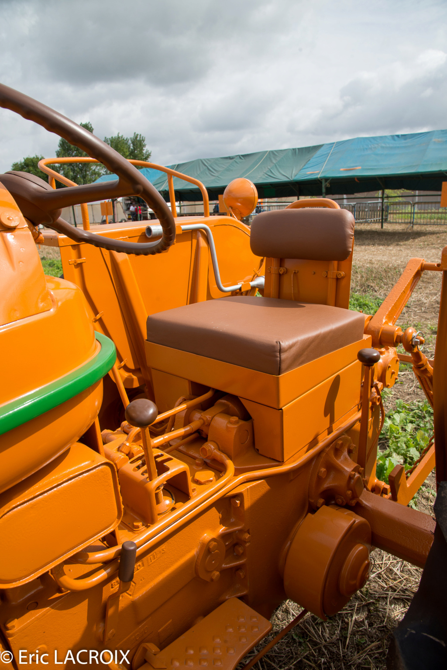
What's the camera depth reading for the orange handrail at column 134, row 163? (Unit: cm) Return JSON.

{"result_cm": 177}

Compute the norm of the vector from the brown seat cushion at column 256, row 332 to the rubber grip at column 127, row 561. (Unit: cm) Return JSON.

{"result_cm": 55}

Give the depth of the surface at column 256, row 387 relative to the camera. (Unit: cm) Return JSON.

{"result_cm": 121}

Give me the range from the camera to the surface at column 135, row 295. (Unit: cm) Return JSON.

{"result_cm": 183}

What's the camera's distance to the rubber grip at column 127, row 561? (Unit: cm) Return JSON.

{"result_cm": 92}

